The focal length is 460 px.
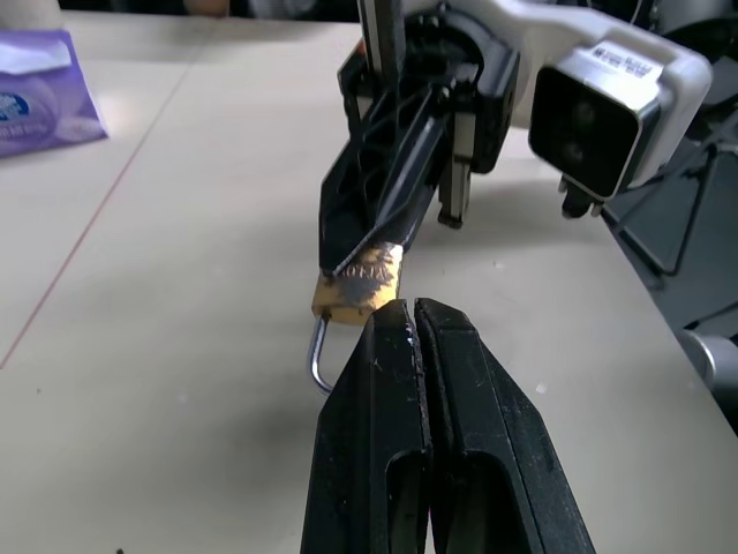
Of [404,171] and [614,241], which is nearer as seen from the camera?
[404,171]

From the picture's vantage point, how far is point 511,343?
25.7cm

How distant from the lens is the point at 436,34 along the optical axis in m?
0.16

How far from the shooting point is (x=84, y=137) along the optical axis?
0.39 m

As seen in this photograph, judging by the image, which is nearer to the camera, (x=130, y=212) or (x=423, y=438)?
(x=423, y=438)

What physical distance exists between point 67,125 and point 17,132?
35mm

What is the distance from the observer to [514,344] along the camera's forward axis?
25.6 centimetres

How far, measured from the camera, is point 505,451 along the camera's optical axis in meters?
0.06

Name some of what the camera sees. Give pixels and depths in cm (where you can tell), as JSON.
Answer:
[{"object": "brass padlock", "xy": [358, 287], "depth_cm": 11.9}, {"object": "wire shackle", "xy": [316, 360]}]

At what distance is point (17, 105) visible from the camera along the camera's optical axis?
0.35 m

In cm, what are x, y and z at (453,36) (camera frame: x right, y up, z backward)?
(2.9, 8.4, -15.5)

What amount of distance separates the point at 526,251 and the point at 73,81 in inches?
14.71

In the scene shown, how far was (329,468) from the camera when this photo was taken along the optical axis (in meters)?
0.06

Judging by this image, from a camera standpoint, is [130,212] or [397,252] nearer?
[397,252]

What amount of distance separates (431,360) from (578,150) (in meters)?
0.12

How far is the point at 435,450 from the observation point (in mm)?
64

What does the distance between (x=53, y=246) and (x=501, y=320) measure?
0.29 m

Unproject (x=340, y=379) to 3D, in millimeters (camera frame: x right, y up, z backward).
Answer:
(-5, -16, -73)
